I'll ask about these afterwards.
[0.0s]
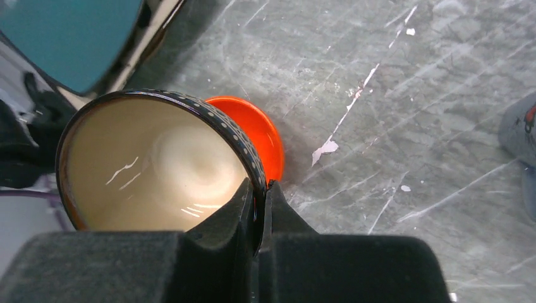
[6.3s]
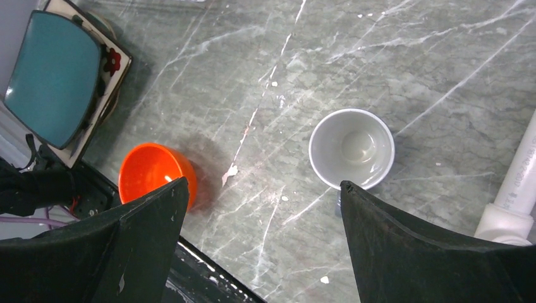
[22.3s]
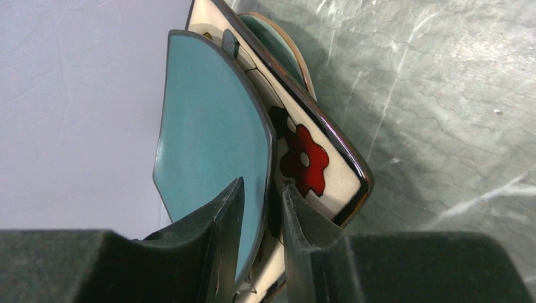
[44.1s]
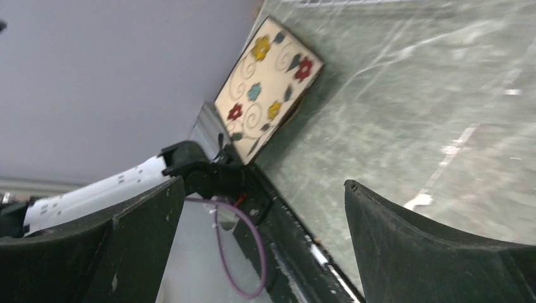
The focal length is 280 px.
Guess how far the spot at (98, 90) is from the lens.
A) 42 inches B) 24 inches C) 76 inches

B)

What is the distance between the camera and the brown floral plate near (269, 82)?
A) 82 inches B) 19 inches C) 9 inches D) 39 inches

B)

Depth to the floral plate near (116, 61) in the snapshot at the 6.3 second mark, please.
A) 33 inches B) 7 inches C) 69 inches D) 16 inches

D)

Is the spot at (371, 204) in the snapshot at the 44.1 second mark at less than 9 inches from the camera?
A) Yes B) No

A)

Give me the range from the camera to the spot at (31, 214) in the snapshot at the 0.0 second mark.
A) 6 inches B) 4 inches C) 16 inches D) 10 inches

C)

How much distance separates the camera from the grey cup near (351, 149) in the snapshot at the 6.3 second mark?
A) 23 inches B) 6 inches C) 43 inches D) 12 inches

D)

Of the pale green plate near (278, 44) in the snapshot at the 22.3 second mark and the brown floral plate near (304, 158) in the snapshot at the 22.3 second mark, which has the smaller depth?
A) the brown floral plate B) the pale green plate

A)

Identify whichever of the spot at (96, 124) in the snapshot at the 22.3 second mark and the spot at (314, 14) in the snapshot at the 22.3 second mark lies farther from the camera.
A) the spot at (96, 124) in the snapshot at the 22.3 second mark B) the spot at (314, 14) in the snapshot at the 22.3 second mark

A)

